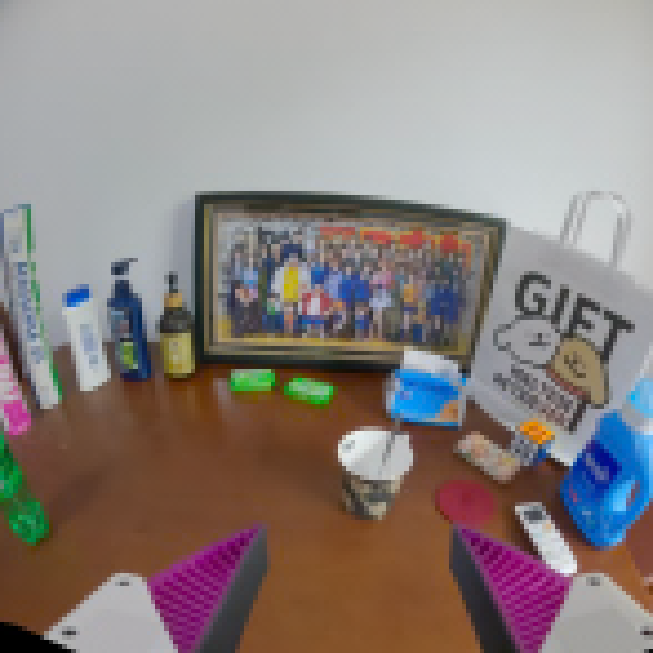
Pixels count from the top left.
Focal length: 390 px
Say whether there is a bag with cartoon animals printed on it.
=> Yes, there is.
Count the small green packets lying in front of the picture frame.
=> Two green packets
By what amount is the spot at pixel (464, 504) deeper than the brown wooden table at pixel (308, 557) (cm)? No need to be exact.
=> approx. 8 centimetres
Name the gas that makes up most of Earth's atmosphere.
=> Nitrogen
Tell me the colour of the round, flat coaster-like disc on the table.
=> The round, flat disc is red.
